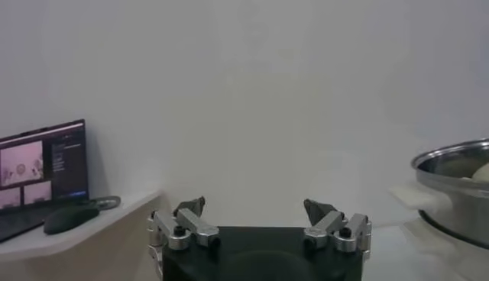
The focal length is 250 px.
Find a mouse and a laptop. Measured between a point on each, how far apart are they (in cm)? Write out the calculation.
Mouse: at (70, 217), depth ≈ 50.7 cm
Laptop: at (43, 154), depth ≈ 78.3 cm
Difference in the image plane ≈ 30.3 cm
Depth difference = 78.3 - 50.7 = 27.6 cm
Total distance = √(difference in the image plane² + depth difference²) = √(30.3² + 27.6²) = 41.0 cm
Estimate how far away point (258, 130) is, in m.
0.704
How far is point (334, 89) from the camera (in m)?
0.660
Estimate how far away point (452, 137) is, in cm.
61.7
